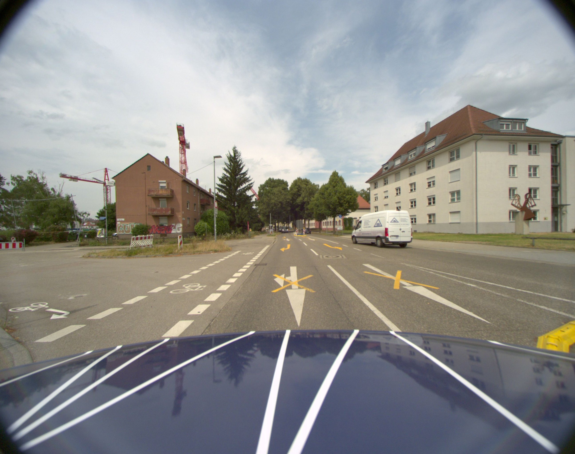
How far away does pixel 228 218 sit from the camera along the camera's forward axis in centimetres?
3817

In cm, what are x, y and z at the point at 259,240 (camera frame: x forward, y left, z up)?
(2300, 329, -129)

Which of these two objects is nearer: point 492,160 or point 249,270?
point 249,270

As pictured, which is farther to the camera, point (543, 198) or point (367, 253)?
point (543, 198)

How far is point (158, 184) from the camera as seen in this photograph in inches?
1208

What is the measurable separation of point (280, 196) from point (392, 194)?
27466 mm

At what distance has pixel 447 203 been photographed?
27383mm

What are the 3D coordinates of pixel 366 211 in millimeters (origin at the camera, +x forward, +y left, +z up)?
(65123, -25147, 5697)

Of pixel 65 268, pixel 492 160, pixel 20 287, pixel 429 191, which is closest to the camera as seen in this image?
pixel 20 287

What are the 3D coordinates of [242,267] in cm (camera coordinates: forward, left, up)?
(882, 201, -168)

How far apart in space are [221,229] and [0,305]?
30.7 metres

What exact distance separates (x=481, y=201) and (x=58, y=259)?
4003cm

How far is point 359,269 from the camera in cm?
755

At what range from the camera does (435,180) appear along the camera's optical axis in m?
29.3

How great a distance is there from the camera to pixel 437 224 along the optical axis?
28993 mm

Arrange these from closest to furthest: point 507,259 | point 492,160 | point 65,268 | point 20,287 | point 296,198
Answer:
point 20,287
point 507,259
point 65,268
point 492,160
point 296,198

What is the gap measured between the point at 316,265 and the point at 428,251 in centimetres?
860

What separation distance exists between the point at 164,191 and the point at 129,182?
539cm

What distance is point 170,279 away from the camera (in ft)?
23.7

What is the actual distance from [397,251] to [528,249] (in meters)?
7.38

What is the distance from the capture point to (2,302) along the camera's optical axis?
5266 mm

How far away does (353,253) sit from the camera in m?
11.9

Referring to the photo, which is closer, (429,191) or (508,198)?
(508,198)
